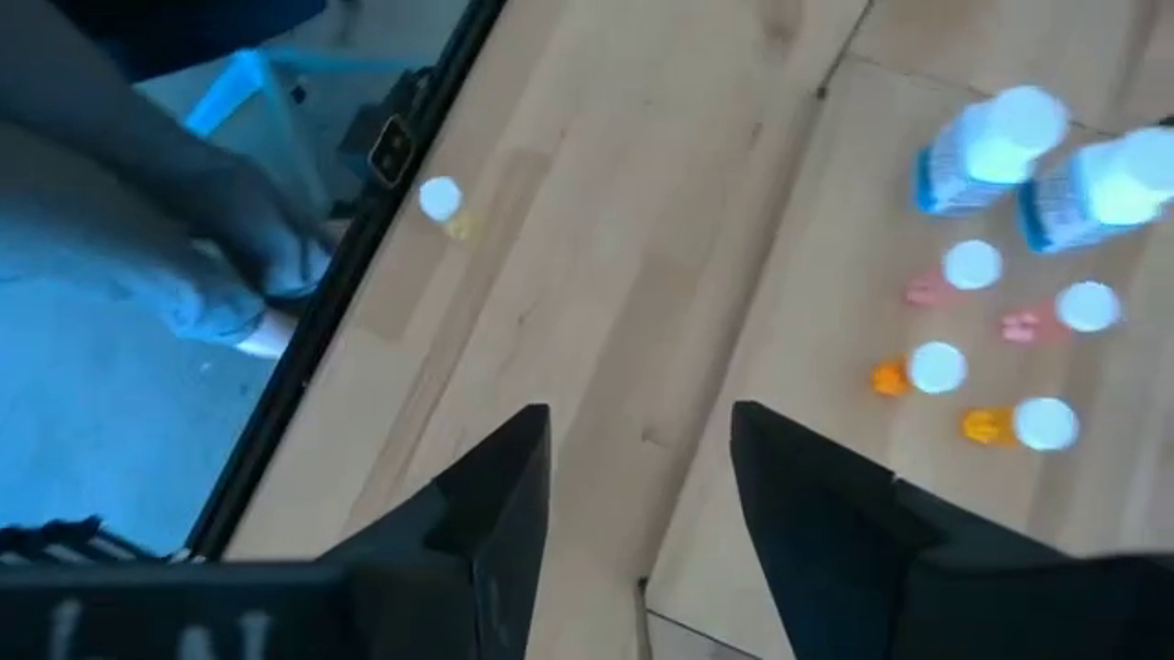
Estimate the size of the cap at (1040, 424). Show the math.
Physical span ≈ 3.0 cm
Edge pixels: (1015, 424), (1077, 424)
Span in pixels = 1077 - 1015 = 62 px
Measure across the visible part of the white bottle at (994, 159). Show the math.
Physical span ≈ 5.4 cm
Edge pixels: (956, 117), (1017, 185)
Span in pixels = √((1017 - 956)² + (185 - 117)²) = 91 px
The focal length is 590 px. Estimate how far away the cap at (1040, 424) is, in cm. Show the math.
Distance from the camera = focal length · physical span / span in pixels = 590 · 3.0 / 62 = 28.5 cm
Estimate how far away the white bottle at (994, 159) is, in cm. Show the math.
Distance from the camera = focal length · physical span / span in pixels = 590 · 5.4 / 91 = 35.0 cm
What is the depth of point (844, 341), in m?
0.38
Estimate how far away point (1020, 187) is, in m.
0.39
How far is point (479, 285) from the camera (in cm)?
44.7
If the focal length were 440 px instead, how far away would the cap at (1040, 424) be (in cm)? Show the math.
Distance from the camera = focal length · physical span / span in pixels = 440 · 3.0 / 62 = 21.3 cm
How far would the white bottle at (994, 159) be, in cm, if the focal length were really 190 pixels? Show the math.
Distance from the camera = focal length · physical span / span in pixels = 190 · 5.4 / 91 = 11.3 cm
